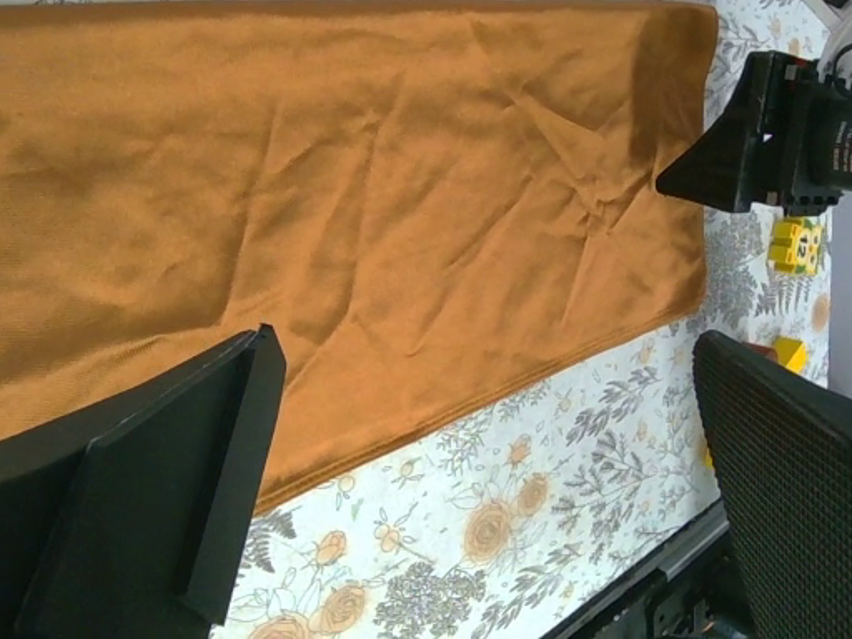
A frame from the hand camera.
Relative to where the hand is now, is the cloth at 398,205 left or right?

left

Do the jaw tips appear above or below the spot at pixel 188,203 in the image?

below

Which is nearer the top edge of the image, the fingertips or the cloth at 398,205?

the cloth at 398,205

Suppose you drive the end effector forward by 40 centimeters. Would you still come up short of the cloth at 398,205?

no

